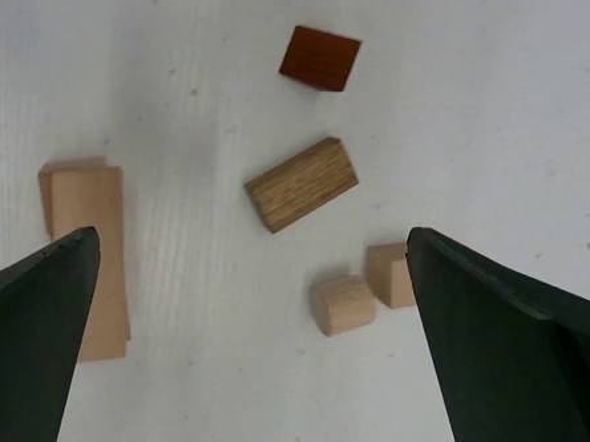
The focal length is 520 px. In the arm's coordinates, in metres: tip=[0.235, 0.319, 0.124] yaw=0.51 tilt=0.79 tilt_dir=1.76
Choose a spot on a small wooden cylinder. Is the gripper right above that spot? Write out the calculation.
Small wooden cylinder: at (342, 301)
Going straight down, the gripper lands at: (180, 162)
Error right in the picture ~ 0.085 m
Error up in the picture ~ -0.080 m
Picture right, in the arm's axes = (cos(yaw), sin(yaw)) = (cos(0.51), sin(0.51)) = (0.873, 0.488)
Picture up, in the arm's axes = (-sin(yaw), cos(yaw)) = (-0.488, 0.873)
Move = error right * picture right + error up * picture up = 0.085 * (0.873, 0.488) + (-0.080) * (-0.488, 0.873) = (0.113, -0.028) m
New position = tip + move = (0.235, 0.319) + (0.113, -0.028) = (0.348, 0.291) m
Length of the move = sqrt(0.113**2 + (-0.028)**2) = 0.116 m
Lined up (within 0.02 m)? 0.116 >= 0.02, so no
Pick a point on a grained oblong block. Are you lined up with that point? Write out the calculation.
Grained oblong block: at (319, 174)
Going straight down, the gripper lands at: (180, 162)
Error right in the picture ~ 0.074 m
Error up in the picture ~ -0.008 m
Picture right, in the arm's axes = (cos(yaw), sin(yaw)) = (cos(0.51), sin(0.51)) = (0.873, 0.488)
Picture up, in the arm's axes = (-sin(yaw), cos(yaw)) = (-0.488, 0.873)
Move = error right * picture right + error up * picture up = 0.074 * (0.873, 0.488) + (-0.008) * (-0.488, 0.873) = (0.069, 0.029) m
New position = tip + move = (0.235, 0.319) + (0.069, 0.029) = (0.304, 0.348) m
Length of the move = sqrt(0.069**2 + 0.029**2) = 0.075 m
Lined up (within 0.02 m)? 0.075 >= 0.02, so no
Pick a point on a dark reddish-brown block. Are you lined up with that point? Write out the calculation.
Dark reddish-brown block: at (319, 61)
Going straight down, the gripper lands at: (180, 162)
Error right in the picture ~ 0.074 m
Error up in the picture ~ 0.054 m
Picture right, in the arm's axes = (cos(yaw), sin(yaw)) = (cos(0.51), sin(0.51)) = (0.873, 0.488)
Picture up, in the arm's axes = (-sin(yaw), cos(yaw)) = (-0.488, 0.873)
Move = error right * picture right + error up * picture up = 0.074 * (0.873, 0.488) + 0.054 * (-0.488, 0.873) = (0.038, 0.083) m
New position = tip + move = (0.235, 0.319) + (0.038, 0.083) = (0.273, 0.402) m
Length of the move = sqrt(0.038**2 + 0.083**2) = 0.091 m
Lined up (within 0.02 m)? 0.091 >= 0.02, so no
